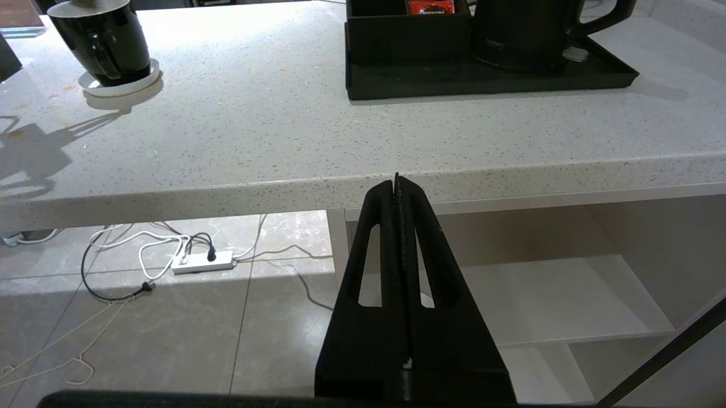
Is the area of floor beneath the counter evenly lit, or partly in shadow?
Partly in shadow
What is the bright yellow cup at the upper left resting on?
The cup at the upper left is black, not yellow, and it rests on a white round coaster or dish.
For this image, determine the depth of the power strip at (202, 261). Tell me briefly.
The camera is 1.288 m from the power strip at (202, 261).
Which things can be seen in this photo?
A speckled white counter, a black cup on a white coaster, a black tray with a red packet, a black jug-like item with a handle, a power strip with cables on a tiled floor, open shelving and a black gripper.
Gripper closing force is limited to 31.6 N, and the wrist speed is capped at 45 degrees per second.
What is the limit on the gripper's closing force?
31.6 N
